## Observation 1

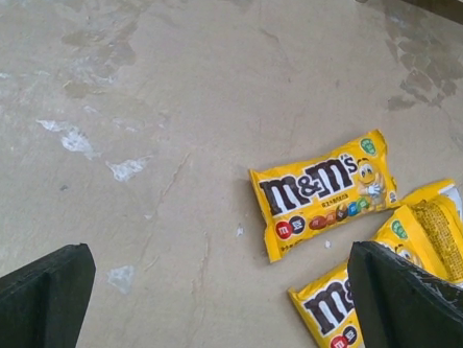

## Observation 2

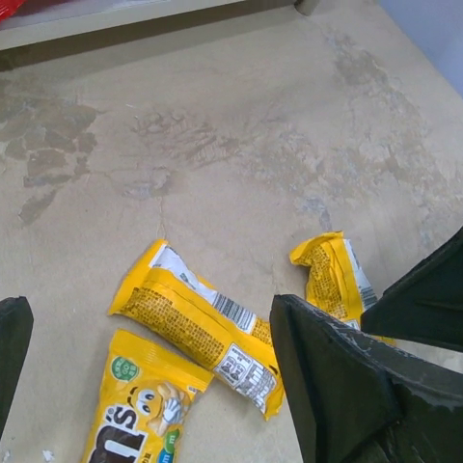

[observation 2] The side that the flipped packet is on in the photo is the left.
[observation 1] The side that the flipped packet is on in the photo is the right.
